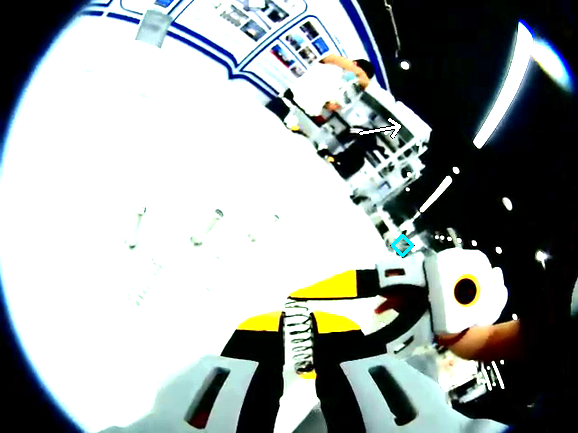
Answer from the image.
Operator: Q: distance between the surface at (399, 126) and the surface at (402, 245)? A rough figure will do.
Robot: roughly 4.8 m
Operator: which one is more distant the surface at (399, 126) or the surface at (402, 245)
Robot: the surface at (402, 245)
